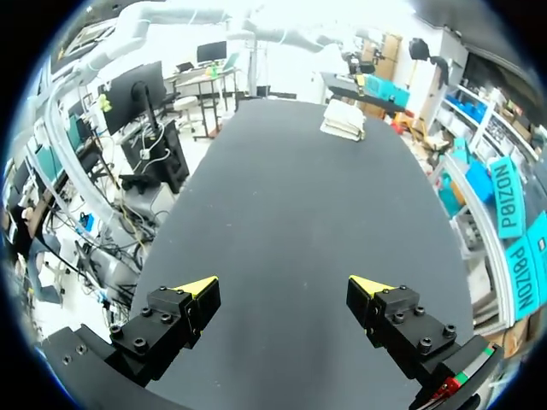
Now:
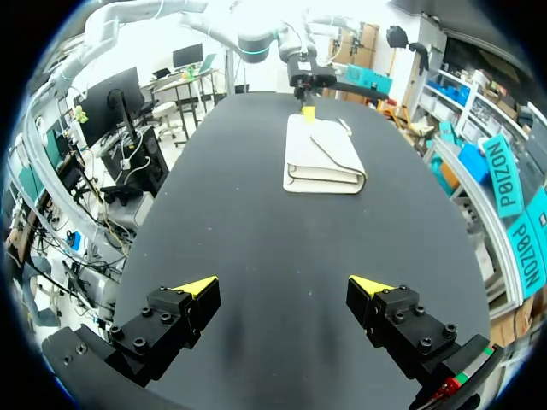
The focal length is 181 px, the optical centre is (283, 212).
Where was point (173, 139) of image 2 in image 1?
[192, 133]
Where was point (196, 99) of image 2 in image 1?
[217, 95]
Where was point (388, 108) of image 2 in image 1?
[405, 120]
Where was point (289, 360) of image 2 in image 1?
[284, 337]
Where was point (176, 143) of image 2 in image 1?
[195, 137]
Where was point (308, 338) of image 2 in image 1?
[302, 321]
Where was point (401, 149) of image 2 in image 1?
[408, 165]
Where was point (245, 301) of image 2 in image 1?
[255, 286]
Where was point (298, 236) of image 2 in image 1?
[304, 237]
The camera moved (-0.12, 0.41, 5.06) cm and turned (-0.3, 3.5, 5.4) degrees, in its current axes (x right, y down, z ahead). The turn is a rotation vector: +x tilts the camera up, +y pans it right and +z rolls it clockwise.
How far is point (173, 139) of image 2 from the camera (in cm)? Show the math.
Match in image 1: (192, 133)
Lens distortion: too large to triangulate
Depth ≈ 185.3 cm
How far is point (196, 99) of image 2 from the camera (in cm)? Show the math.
Match in image 1: (217, 95)
Lens distortion: too large to triangulate
Depth ≈ 255.9 cm
